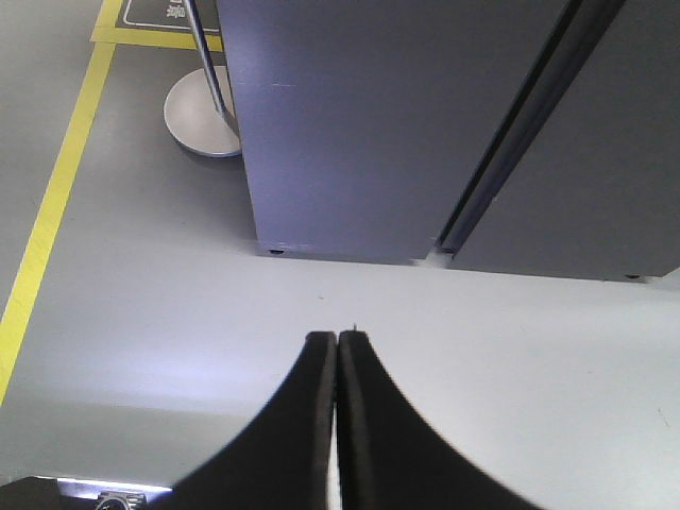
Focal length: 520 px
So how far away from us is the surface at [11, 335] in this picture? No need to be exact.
106 cm.
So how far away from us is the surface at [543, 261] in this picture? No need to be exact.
116 cm.
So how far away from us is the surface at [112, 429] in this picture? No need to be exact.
99 cm.
